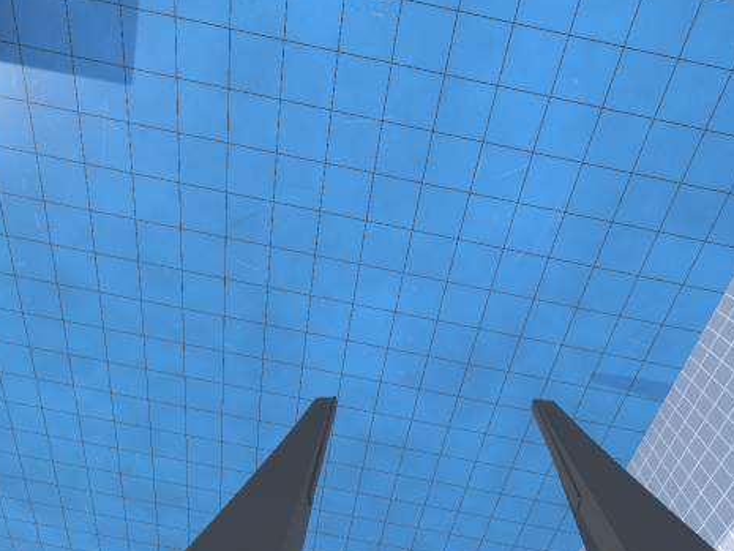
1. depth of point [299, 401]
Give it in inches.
8.5 inches
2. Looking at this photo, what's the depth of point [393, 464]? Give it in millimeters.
224 millimeters
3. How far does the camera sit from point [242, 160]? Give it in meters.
0.175 meters
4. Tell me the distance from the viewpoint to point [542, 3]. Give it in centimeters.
14.1 centimeters
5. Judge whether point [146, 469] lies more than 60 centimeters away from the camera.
no
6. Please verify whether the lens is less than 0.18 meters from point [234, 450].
no
